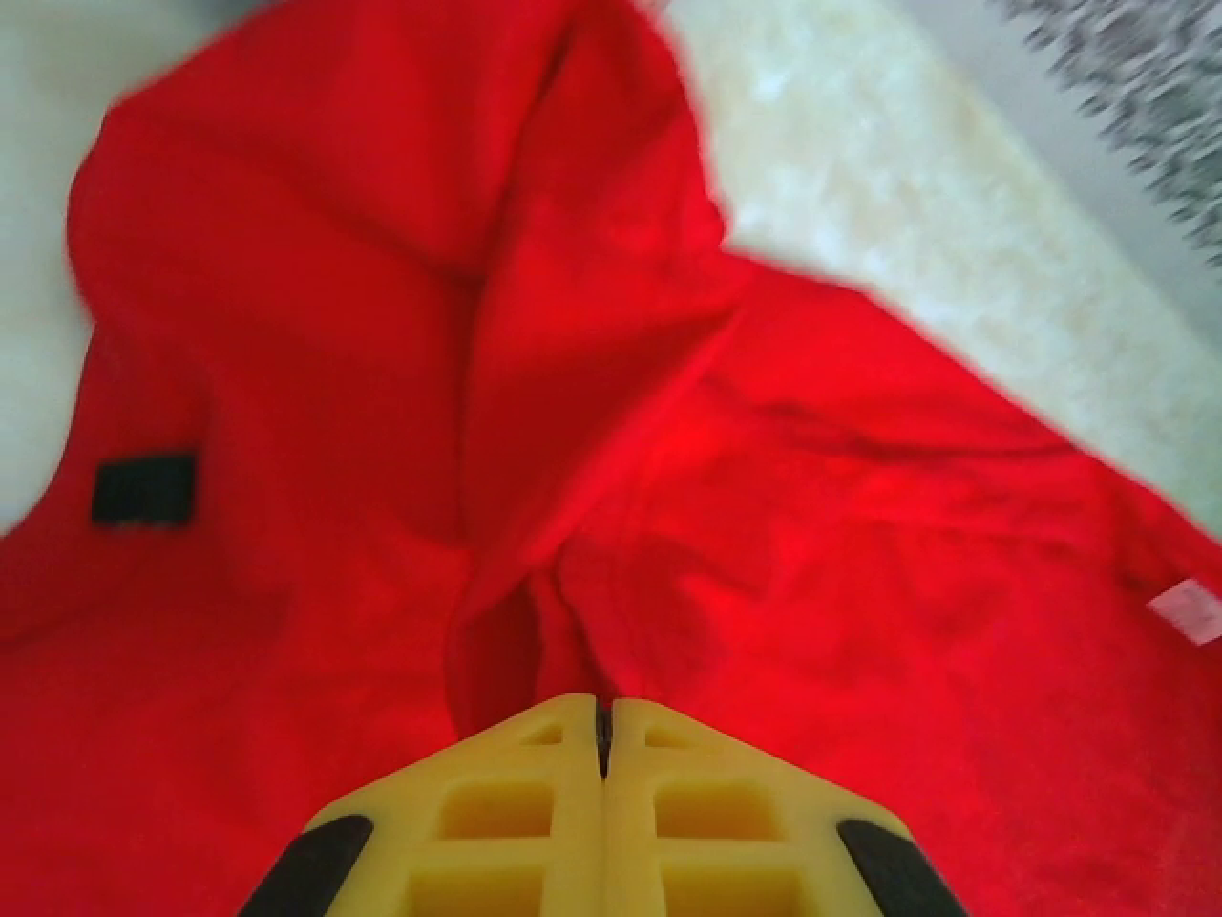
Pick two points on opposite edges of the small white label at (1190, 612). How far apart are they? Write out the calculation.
Actual size ~ 2.7 cm
Endpoints: (1178, 629), (1207, 591)
Apparent size = sqrt((1207 - 1178)**2 + (629 - 591)**2) = 48 px
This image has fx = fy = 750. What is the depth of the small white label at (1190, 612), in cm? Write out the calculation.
Depth = focal length * actual size / apparent size = 750 * 2.7 / 48 = 42.2 cm
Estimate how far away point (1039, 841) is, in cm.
32.2
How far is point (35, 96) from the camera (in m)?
0.161
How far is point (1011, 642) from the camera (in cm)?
34.2
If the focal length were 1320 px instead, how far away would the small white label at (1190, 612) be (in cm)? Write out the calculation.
Depth = focal length * actual size / apparent size = 1320 * 2.7 / 48 = 74.3 cm
